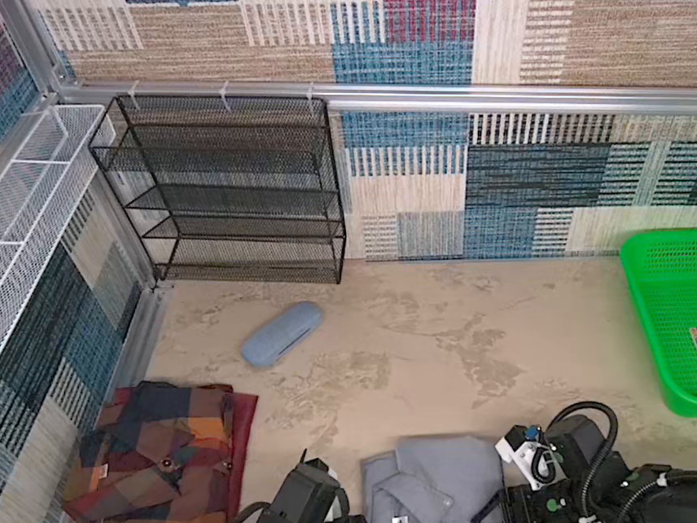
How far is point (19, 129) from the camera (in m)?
0.873
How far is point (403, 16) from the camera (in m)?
0.896
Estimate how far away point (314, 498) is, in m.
0.685
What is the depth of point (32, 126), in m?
0.878
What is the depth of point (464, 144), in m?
1.078
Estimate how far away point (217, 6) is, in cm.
87.1
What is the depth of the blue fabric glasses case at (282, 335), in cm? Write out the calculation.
Real size ≈ 17.6 cm
Endpoints: (246, 365), (319, 305)
Size in pixels = √((319 − 246)² + (365 − 305)²) = 94 px
Focal length ≈ 620 px
Distance = focal length × real size / size in pixels = 620 × 17.6 / 94 = 116.1 cm
